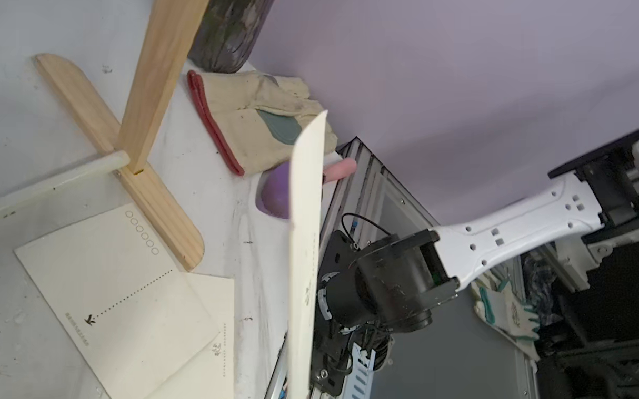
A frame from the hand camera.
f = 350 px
What depth would a depth sensor at the camera report for point <246, 98>? No need to be exact.
19 inches

Now determine: point <561, 129> or point <381, 369>, which is farther from the camera?
point <561, 129>

What's the range from the camera to point <494, 109>? No need to be exact.
23 inches

Determine whether point <575, 38> or point <91, 178> is closer to the camera.
point <91, 178>

Tell me how far into the scene point <599, 178> sits, measured from the camera. No need to be exact.
16 inches

Point <246, 98> is how far from point <575, 38>? No need to be exact.
17 inches

